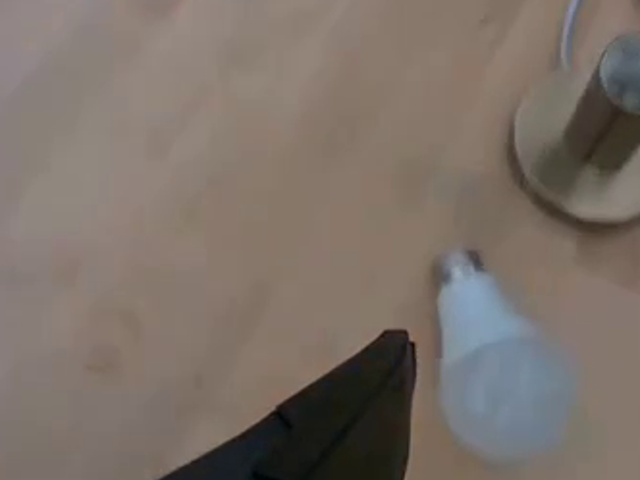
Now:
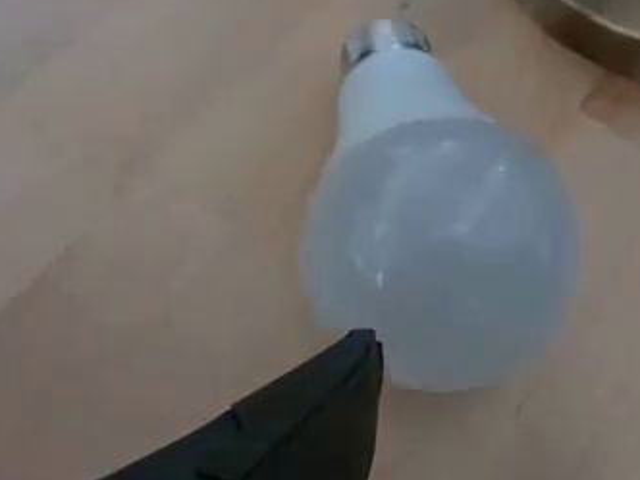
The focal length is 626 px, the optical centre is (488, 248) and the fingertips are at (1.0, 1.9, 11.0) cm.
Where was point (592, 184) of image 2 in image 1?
[580, 310]
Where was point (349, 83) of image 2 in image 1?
[444, 297]
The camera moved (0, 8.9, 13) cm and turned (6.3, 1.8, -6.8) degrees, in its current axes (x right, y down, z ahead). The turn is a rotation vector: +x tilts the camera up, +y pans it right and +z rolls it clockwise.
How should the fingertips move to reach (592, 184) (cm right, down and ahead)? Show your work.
Match in image 1: (580, 310)
Lens distortion: small
Corrected for the turn = (580, 310) rotated by (-6.3, -1.8, 6.8) degrees = (549, 390)
Disparity in y = 390 - 184 = 206 px
Pixels from centre = 390 - 248 = 142 px
Depth = (focal length × move down - pixels from centre × move ahead) / disparity = (626 × 8.9 - 142 × 13) / 206 = (5571.4 - 1846) / 206 = 3725.4 / 206 = 18.1 cm
Right of the camera = (x - centre x) × depth / focal length = (592 - 488) × 18.1 / 626 = 3.0 cm
Down from the camera = (y - centre y) × depth / focal length = (184 - 248) × 18.1 / 626 = -1.9 cm
From the fingertips = (right, down, depth) - fingertips = (3.0, -1.9, 18.1) - (1.0, 1.9, 11.0) = (2.0, -3.8, 7.1) cm
Would closing now pinch that exact spot? no
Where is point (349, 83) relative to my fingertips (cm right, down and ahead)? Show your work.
Match in image 1: (444, 297)
Lens distortion: small
Corrected for the turn = (444, 297) rotated by (-6.3, -1.8, 6.8) degrees = (414, 360)
Disparity in y = 360 - 83 = 277 px
Pixels from centre = 360 - 248 = 112 px
Depth = (focal length × move down - pixels from centre × move ahead) / disparity = (626 × 8.9 - 112 × 13) / 277 = (5571.4 - 1456) / 277 = 4115.4 / 277 = 14.9 cm
Right of the camera = (x - centre x) × depth / focal length = (349 - 488) × 14.9 / 626 = -3.3 cm
Down from the camera = (y - centre y) × depth / focal length = (83 - 248) × 14.9 / 626 = -3.9 cm
From the fingertips = (right, down, depth) - fingertips = (-3.3, -3.9, 14.9) - (1.0, 1.9, 11.0) = (-4.3, -5.8, 3.9) cm
Would closing now pinch that exact spot? no
